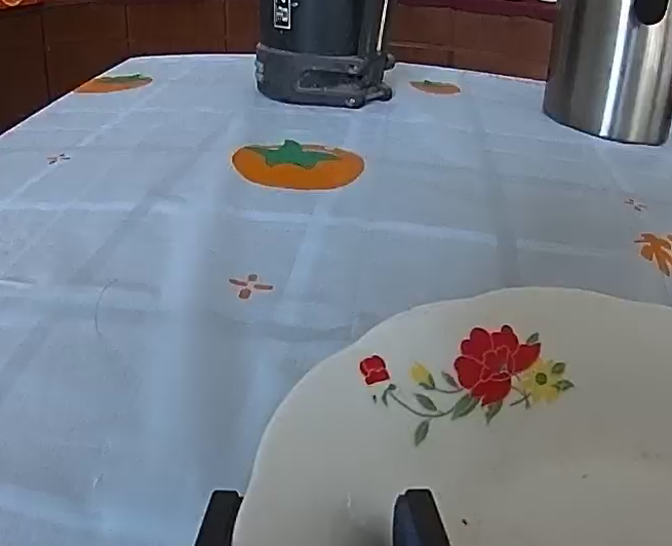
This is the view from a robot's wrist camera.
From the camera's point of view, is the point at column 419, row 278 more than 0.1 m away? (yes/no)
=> Yes
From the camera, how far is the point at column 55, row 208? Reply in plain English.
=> The estimated depth of the point at column 55, row 208 from the camera is 36.0 cm.
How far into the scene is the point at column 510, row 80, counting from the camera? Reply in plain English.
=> The point at column 510, row 80 lies at roughly 70.1 cm from the camera.
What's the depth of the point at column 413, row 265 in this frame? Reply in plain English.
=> The distance from the camera to the point at column 413, row 265 is 30.9 cm.
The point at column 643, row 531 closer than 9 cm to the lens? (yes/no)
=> No
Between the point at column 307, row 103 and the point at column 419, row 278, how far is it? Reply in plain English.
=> The straight-line distance between the point at column 419, row 278 and the point at column 307, row 103 is 29.9 cm.
